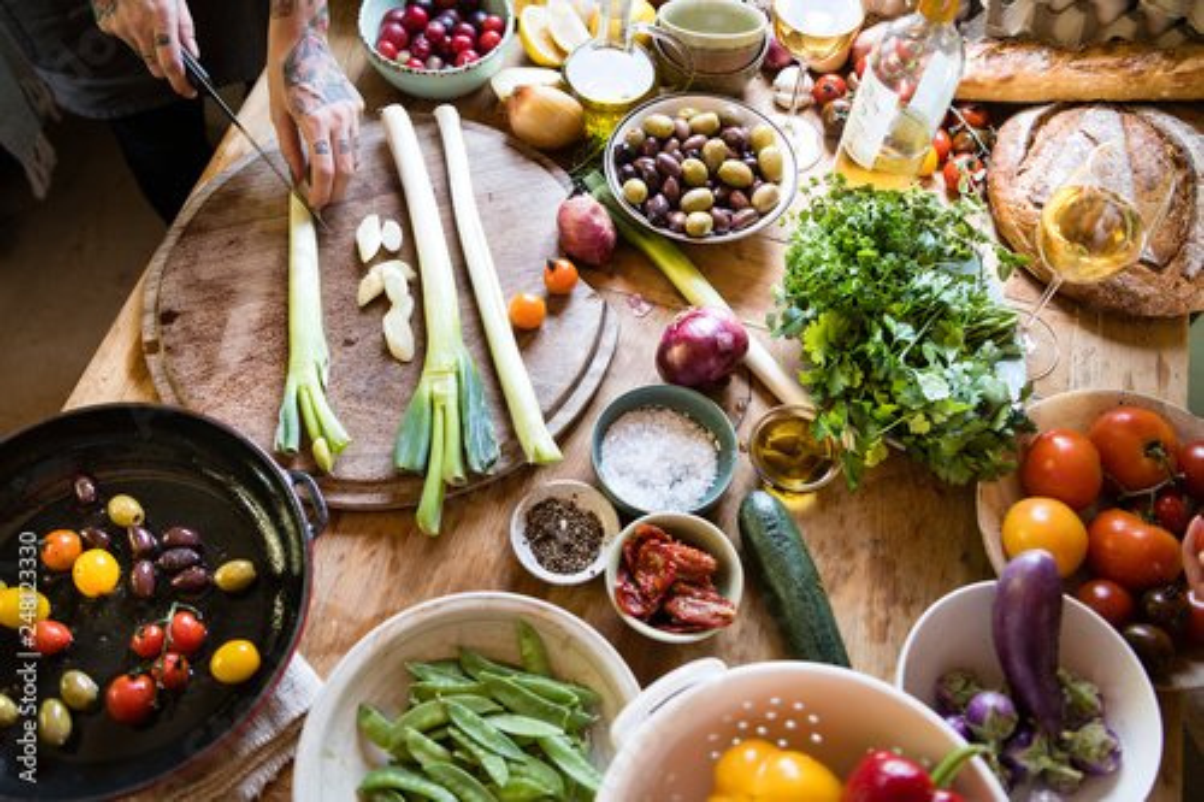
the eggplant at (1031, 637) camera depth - 693 mm
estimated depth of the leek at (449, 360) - 912 mm
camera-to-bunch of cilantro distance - 828 mm
